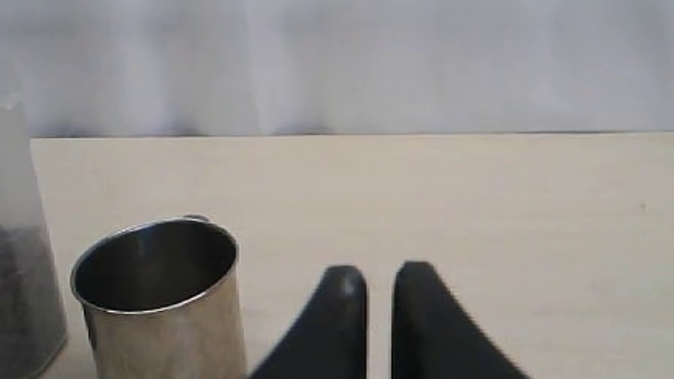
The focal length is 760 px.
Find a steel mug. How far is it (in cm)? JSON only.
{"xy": [156, 285], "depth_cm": 44.9}
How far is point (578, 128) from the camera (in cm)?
74.0
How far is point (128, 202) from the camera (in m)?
0.64
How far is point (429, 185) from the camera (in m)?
0.65
